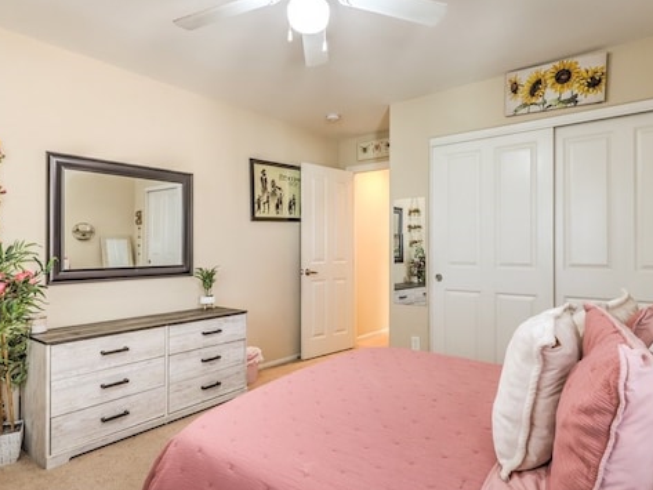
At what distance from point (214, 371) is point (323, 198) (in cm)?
214

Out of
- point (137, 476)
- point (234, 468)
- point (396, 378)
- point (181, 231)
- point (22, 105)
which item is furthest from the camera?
point (181, 231)

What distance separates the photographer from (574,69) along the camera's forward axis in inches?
112

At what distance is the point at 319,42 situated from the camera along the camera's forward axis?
206cm

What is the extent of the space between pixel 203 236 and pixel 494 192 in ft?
8.04

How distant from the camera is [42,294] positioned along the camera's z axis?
103 inches

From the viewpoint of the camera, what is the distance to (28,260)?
8.52ft

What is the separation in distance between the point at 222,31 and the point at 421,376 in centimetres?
226

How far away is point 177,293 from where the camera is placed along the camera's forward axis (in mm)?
3383

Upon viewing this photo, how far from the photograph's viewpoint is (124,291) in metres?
3.06

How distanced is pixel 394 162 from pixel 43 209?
2.73m

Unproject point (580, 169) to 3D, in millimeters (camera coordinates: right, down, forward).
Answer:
(1811, -540, 2888)

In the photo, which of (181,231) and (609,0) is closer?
(609,0)

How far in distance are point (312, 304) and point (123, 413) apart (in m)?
2.11

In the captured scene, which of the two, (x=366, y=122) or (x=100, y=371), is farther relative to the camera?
(x=366, y=122)

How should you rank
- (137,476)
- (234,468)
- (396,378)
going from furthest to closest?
(137,476) > (396,378) > (234,468)

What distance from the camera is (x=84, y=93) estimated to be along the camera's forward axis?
2883 millimetres

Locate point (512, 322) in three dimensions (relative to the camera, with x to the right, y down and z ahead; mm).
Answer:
(1436, 594, 3134)

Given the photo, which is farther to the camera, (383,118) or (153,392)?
(383,118)

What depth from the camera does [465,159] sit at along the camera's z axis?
3.39 meters

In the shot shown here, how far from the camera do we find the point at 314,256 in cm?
432

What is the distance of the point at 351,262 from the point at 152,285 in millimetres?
2216

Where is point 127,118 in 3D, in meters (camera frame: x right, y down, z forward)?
(-1.48, -0.95, 3.11)
